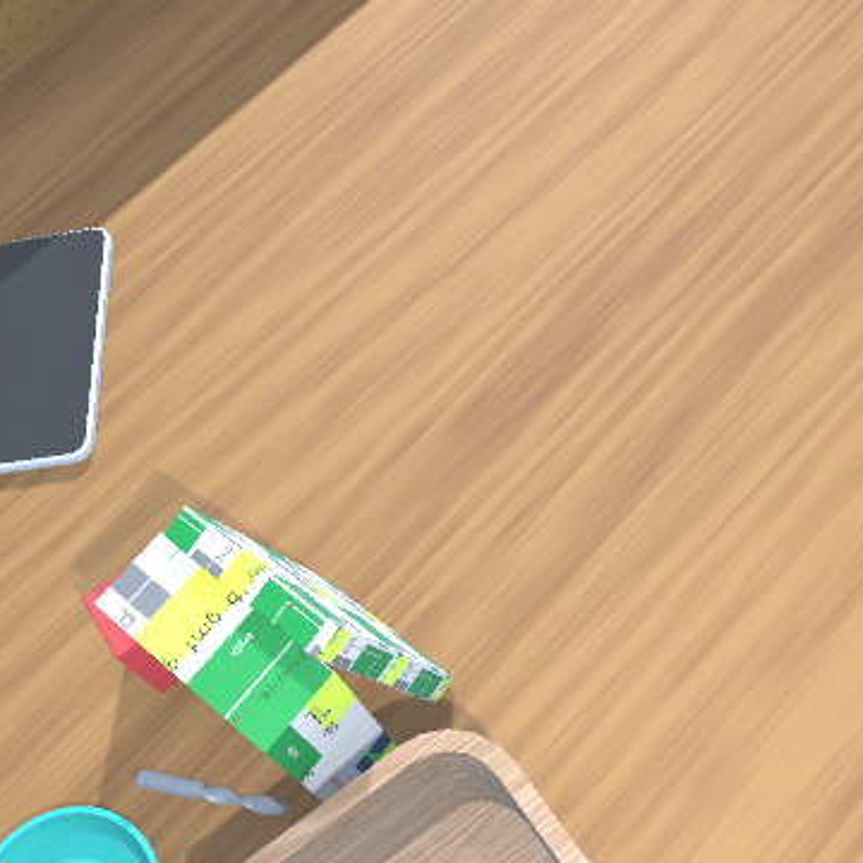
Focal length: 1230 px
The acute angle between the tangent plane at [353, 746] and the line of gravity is 0 degrees.
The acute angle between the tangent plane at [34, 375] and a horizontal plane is 0 degrees.
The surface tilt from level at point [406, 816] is 90 degrees.
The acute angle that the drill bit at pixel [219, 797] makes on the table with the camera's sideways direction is 14 degrees.
